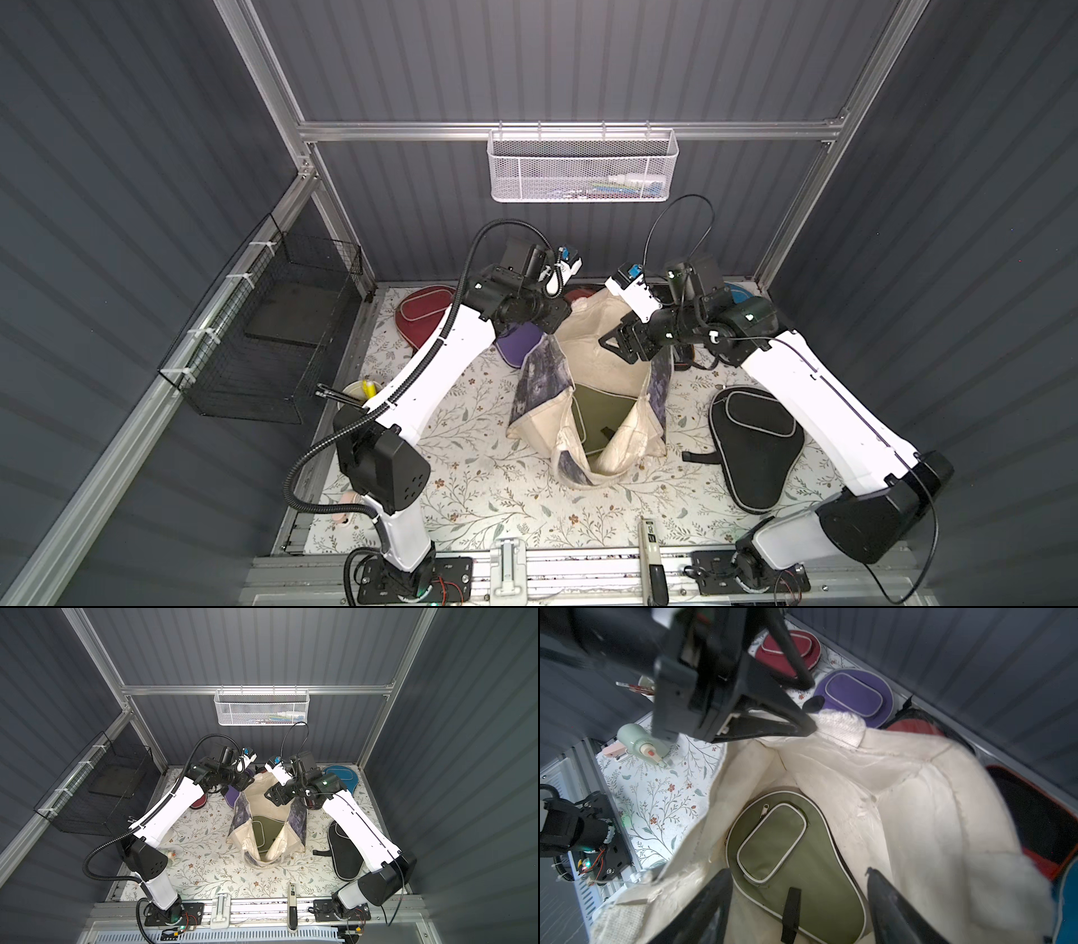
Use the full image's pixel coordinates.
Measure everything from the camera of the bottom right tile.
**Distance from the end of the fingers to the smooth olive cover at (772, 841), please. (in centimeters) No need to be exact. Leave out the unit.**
27

